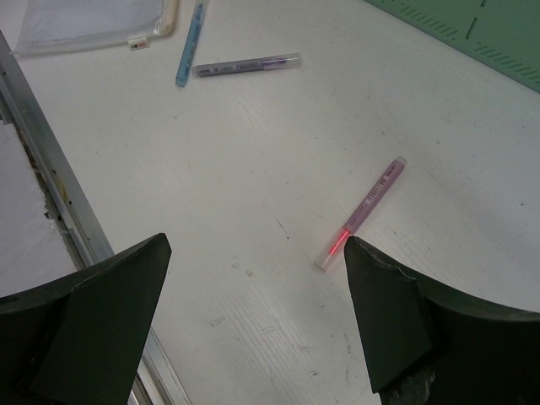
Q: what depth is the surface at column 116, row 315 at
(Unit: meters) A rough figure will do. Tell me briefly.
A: Close to 0.10 m.
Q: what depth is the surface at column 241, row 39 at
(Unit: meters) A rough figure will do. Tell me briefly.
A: Close to 0.37 m.
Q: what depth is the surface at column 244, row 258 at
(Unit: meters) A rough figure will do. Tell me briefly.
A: Close to 0.31 m.
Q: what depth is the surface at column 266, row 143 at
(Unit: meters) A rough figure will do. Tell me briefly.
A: Close to 0.33 m.
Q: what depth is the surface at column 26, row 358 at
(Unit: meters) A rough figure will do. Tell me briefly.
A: Close to 0.06 m.
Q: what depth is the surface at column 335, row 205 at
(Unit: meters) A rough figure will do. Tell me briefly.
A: Close to 0.30 m.
